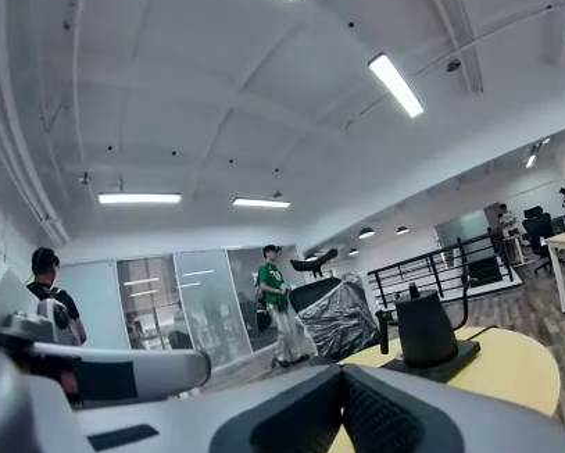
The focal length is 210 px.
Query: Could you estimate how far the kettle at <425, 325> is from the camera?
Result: 13.2 inches
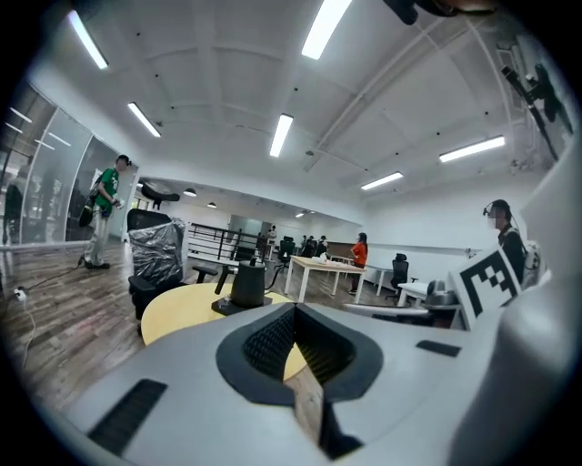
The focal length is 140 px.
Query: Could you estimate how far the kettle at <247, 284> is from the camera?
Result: 17.9 inches
